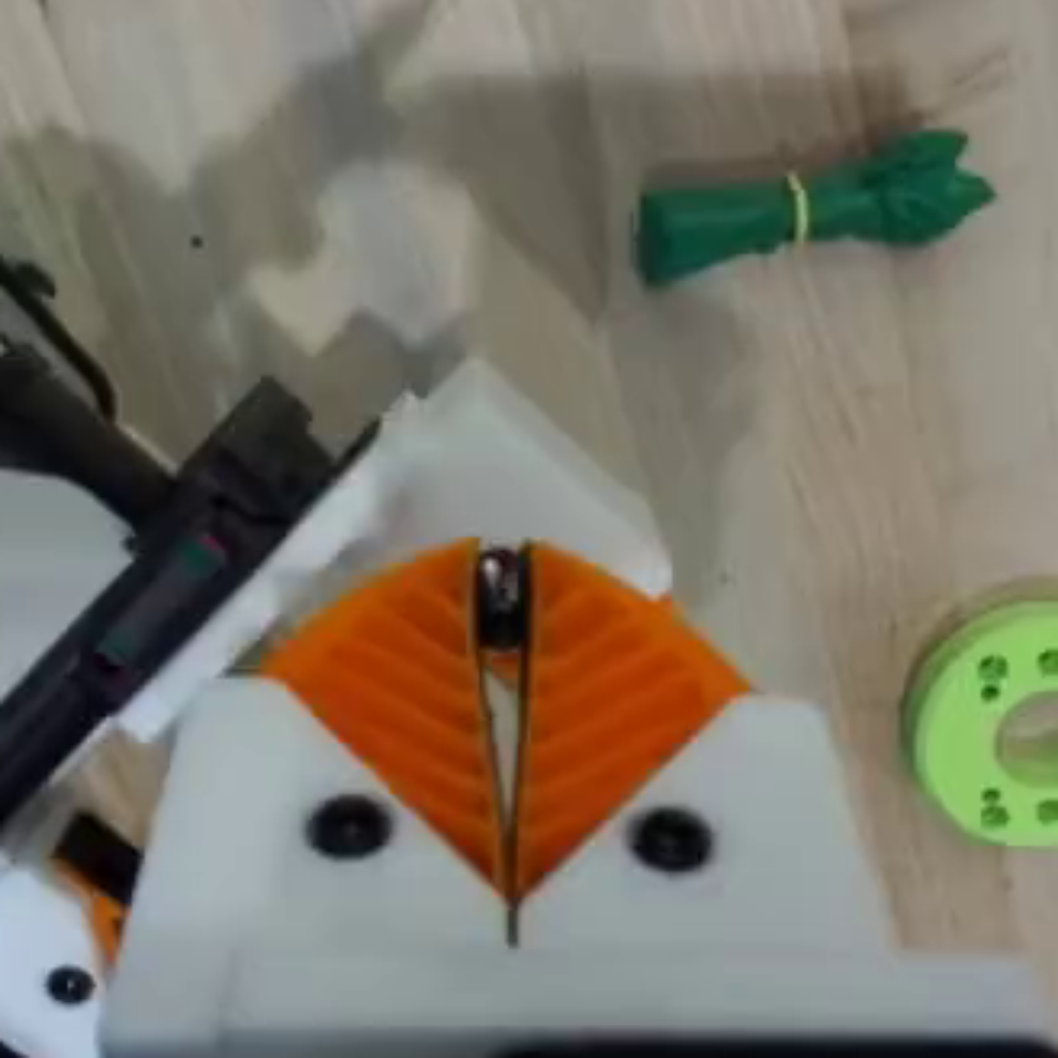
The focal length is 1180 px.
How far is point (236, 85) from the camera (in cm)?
35.7
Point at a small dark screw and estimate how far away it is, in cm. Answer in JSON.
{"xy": [493, 599], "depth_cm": 16.8}
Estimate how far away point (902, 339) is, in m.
0.377
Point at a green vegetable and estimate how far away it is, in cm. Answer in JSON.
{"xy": [821, 210], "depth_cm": 34.4}
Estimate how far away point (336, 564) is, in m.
0.198
